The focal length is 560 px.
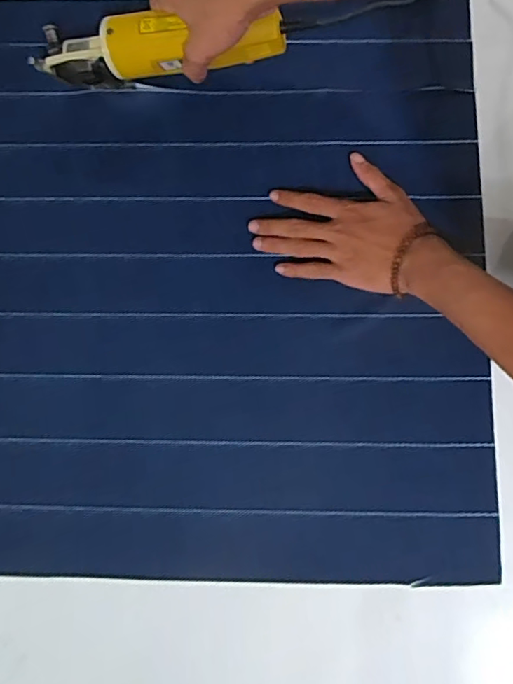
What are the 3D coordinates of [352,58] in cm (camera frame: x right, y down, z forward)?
(10.2, -30.6, 54.9)

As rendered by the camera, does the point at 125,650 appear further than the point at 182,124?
Yes

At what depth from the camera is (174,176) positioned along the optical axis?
58.2 centimetres

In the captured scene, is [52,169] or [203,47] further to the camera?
[52,169]

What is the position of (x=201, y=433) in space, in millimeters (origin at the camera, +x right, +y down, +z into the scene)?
(-48, 80, 573)

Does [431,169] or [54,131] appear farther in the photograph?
[54,131]

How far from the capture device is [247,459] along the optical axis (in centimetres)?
56.4

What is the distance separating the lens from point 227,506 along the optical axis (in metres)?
0.56

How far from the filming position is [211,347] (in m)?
0.57

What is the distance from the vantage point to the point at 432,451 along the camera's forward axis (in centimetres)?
54.2

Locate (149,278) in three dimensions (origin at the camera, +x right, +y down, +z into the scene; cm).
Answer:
(-10.5, -6.9, 58.5)

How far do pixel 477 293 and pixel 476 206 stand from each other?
14.2cm

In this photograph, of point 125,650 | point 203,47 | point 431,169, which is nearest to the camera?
point 203,47

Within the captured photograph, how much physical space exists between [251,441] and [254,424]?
0.050ft

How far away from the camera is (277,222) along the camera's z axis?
55.1cm

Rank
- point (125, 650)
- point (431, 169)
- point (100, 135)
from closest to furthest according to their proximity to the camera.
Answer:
point (431, 169), point (100, 135), point (125, 650)

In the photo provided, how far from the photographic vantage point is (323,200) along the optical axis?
53.4 cm

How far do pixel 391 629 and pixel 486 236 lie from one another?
0.76 meters

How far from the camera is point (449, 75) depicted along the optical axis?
52.9cm

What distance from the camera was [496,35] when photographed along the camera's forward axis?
1.727ft

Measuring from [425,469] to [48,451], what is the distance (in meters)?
0.35

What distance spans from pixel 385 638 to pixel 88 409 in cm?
73.0

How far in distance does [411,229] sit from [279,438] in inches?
9.24
